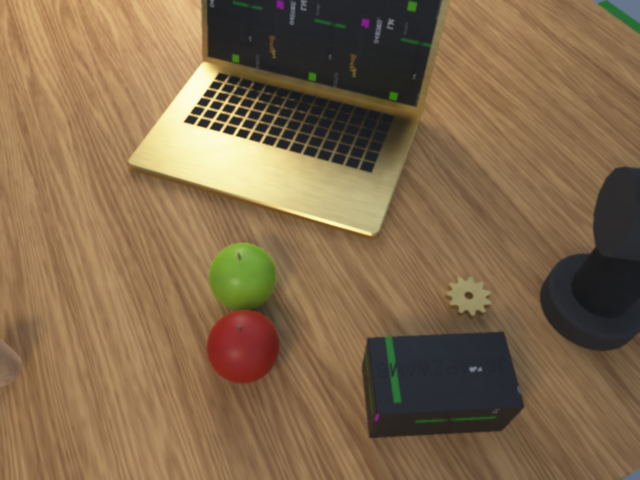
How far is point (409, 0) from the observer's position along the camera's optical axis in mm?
675

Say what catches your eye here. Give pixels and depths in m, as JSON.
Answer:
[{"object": "laptop", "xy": [301, 107], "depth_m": 0.756}, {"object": "box", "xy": [439, 384], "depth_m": 0.471}]

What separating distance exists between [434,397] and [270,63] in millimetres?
524

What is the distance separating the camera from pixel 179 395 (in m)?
0.532

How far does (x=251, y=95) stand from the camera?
2.524 feet

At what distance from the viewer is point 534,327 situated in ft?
1.906

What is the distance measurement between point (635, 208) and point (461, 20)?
0.583 m

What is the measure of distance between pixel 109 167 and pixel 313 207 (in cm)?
27.1

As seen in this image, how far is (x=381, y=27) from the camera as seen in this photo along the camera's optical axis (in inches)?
27.72

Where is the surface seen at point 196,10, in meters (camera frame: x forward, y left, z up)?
(0.910, 0.204, 0.380)

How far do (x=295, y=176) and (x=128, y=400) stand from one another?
0.319 metres

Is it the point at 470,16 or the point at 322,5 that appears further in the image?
the point at 470,16

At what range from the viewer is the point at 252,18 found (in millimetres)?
751

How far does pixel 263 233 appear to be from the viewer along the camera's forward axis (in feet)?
2.121

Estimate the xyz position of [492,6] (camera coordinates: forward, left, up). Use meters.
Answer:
(0.932, -0.292, 0.396)

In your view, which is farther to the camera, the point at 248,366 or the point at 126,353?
the point at 126,353

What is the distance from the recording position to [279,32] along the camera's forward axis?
2.462ft

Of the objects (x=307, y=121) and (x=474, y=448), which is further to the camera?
(x=307, y=121)
